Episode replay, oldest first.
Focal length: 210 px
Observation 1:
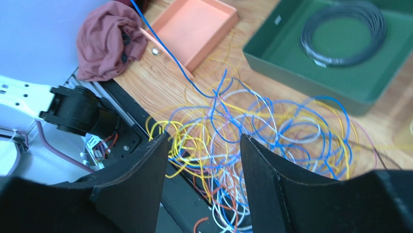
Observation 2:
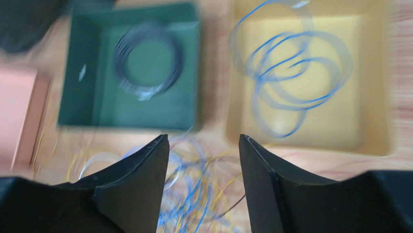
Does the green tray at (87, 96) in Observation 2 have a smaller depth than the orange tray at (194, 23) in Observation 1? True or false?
true
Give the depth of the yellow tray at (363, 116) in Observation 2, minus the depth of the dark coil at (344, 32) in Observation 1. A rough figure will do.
-8 cm
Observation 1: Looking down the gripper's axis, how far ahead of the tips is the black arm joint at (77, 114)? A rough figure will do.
16 cm
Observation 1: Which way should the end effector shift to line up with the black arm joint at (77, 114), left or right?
left
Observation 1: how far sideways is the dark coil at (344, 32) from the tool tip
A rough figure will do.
24 cm right
